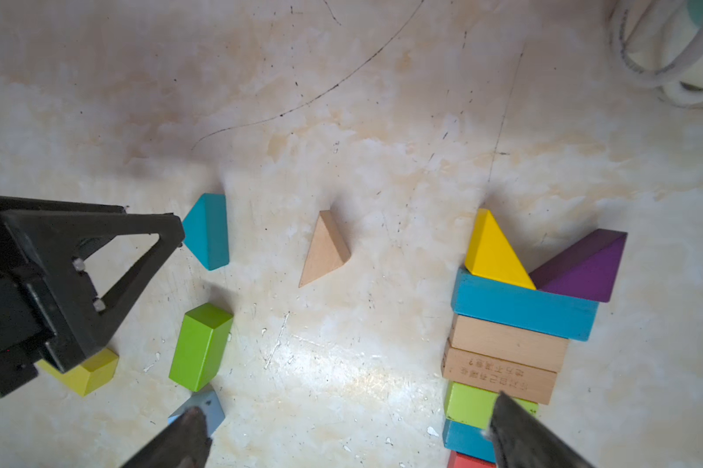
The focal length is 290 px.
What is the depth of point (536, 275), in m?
0.210
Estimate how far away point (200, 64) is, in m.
0.245
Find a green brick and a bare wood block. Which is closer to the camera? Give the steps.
Green brick: pixel (206, 323), depth: about 24.6 cm
Bare wood block: pixel (533, 348), depth: about 21.1 cm
Depths: 21.1 < 24.6
Closer to the camera: bare wood block
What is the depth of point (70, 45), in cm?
26.6
